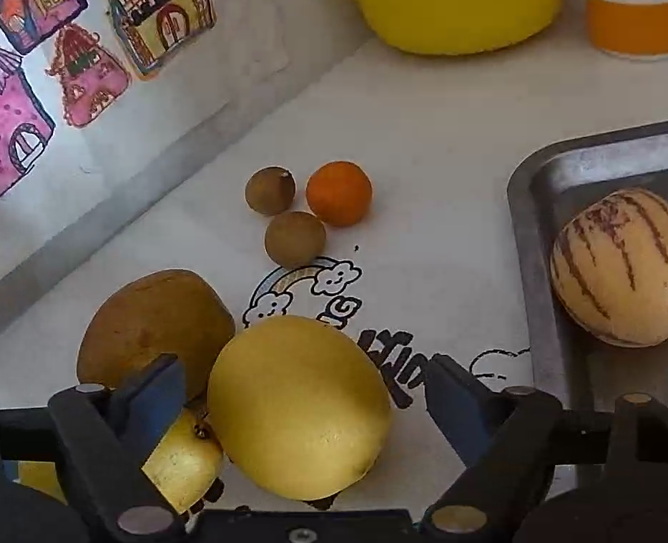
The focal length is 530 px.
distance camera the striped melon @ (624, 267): 14.8 centimetres.
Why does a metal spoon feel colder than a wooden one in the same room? Metal conducts heat away from your hand faster than wood does.
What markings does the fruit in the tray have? Dark purplish-brown stripes
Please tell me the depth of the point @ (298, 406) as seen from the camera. Depth: 14.3 centimetres.
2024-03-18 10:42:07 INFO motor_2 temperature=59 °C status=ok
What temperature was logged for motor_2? 59 °C
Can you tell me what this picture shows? A gripper hovers over a white surface with several round fruits on it, a tray to the right and drawings of little houses at the upper left.
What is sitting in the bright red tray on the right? The tray is grey, not red; it holds a round fruit.
